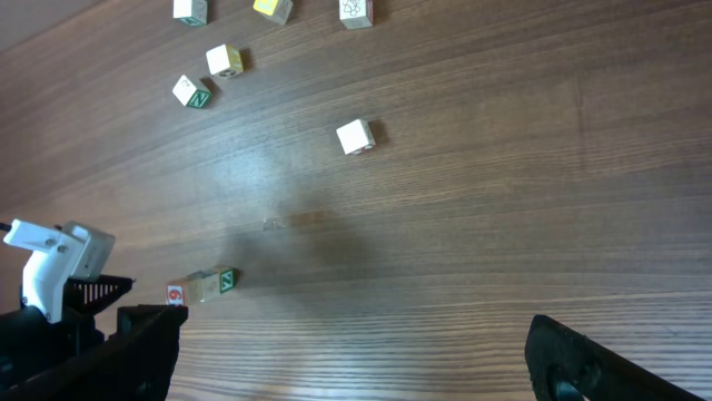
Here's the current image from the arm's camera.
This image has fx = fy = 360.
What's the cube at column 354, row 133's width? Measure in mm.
34 mm.

